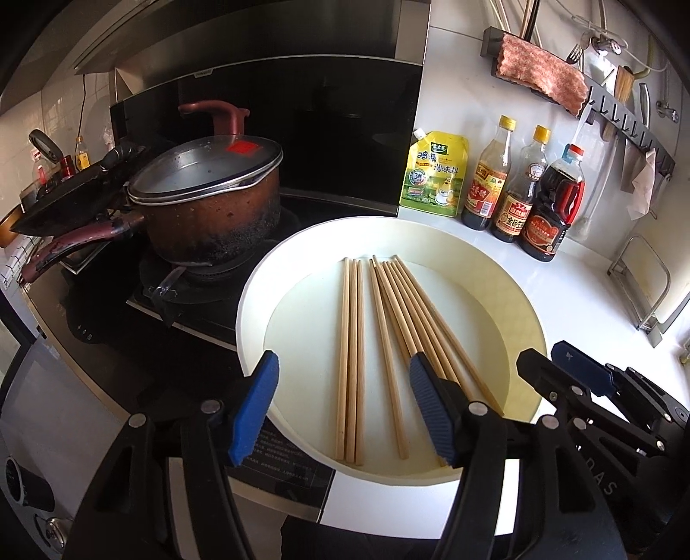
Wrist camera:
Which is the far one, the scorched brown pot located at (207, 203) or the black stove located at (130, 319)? The black stove.
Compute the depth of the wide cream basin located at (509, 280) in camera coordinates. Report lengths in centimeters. 26.3 centimeters.
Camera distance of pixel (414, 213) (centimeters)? 51.1 centimeters.
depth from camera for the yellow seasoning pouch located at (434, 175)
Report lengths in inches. 19.1 inches.
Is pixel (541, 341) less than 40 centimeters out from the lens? Yep.
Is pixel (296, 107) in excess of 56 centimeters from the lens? Nope.
